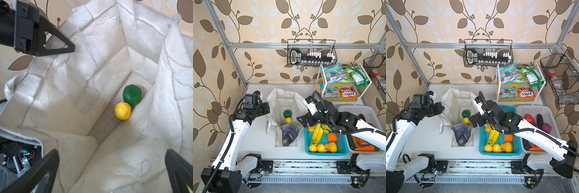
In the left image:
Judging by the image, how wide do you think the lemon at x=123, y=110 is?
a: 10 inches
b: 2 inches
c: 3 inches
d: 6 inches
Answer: b
